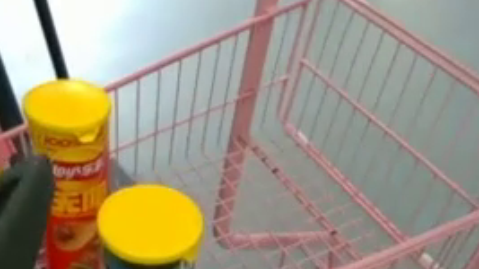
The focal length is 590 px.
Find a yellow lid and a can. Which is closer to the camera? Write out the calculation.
Yellow lid: pixel (151, 223), depth: about 37.3 cm
Can: pixel (67, 103), depth: about 47.3 cm
Comparison: 37.3 < 47.3
Closer: yellow lid
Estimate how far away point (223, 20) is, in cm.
221.5
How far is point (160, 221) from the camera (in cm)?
37.4
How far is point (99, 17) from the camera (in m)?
2.221
